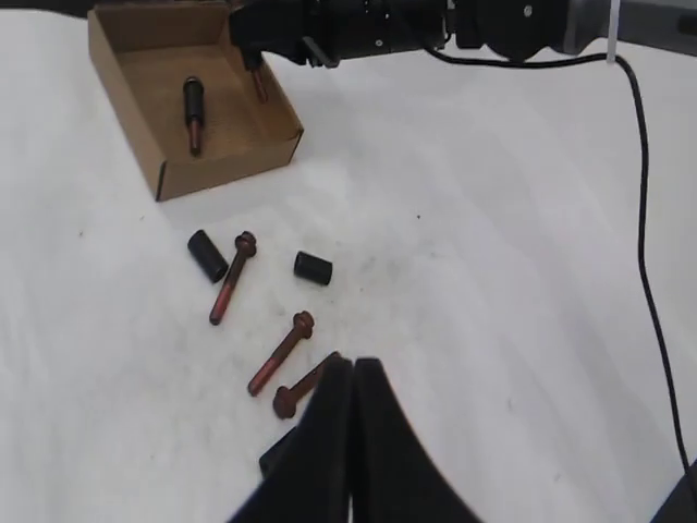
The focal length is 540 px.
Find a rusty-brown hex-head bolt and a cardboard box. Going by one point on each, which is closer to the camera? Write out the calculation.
Rusty-brown hex-head bolt: at (303, 321), depth ~ 38.8 cm
Cardboard box: at (146, 46), depth ~ 46.9 cm
Depths: 38.8 < 46.9
Answer: rusty-brown hex-head bolt
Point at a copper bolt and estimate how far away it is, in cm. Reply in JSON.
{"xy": [245, 242], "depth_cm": 39.8}
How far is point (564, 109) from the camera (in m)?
0.675
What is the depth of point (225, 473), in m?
0.327
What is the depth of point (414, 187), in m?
0.517
